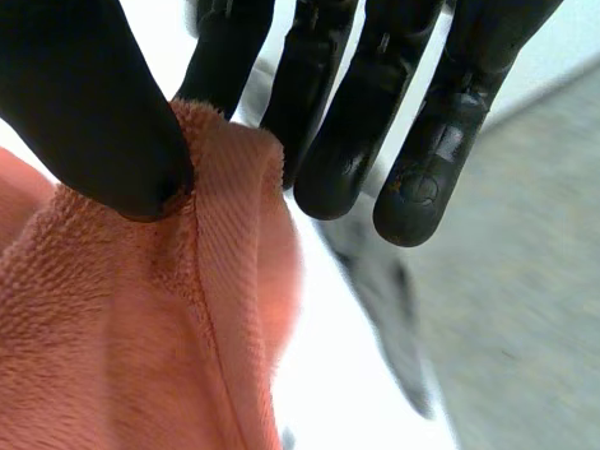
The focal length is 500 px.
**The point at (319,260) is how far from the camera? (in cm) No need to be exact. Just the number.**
53

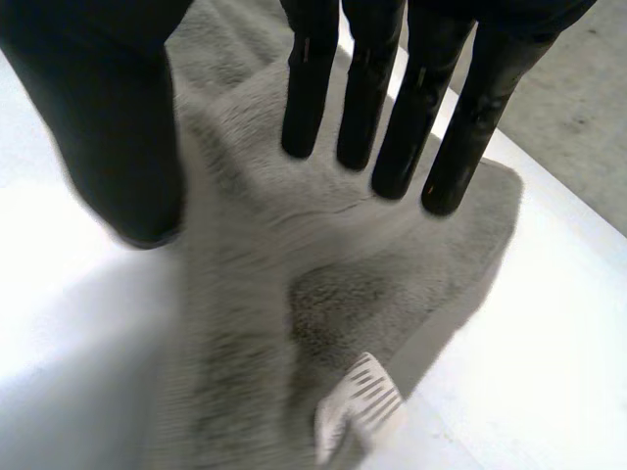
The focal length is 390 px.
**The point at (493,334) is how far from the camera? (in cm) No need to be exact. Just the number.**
24

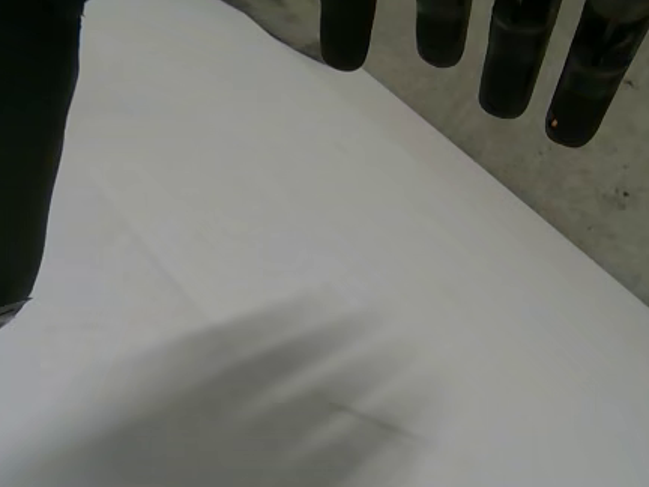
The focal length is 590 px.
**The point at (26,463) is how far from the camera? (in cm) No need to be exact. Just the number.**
17

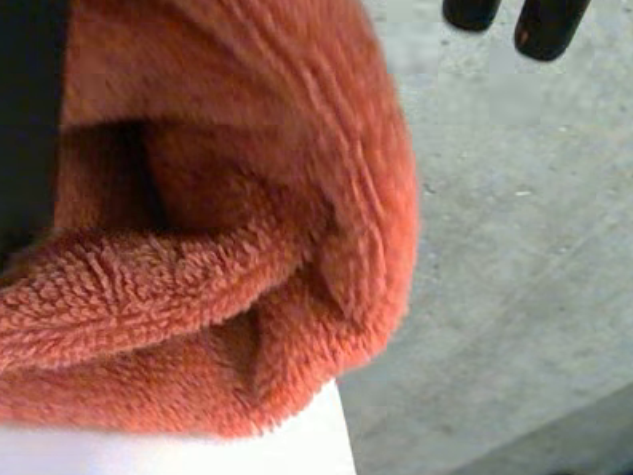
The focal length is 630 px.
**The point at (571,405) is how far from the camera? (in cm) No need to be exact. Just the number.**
108

